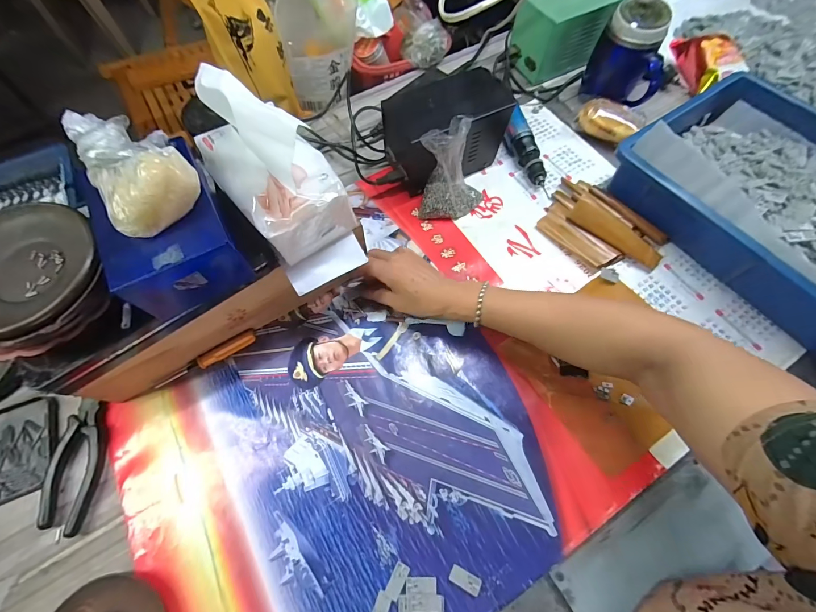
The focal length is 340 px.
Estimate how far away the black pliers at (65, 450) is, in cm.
36.5
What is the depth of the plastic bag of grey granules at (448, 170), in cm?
46.4
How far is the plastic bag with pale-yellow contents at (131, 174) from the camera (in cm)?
26.0
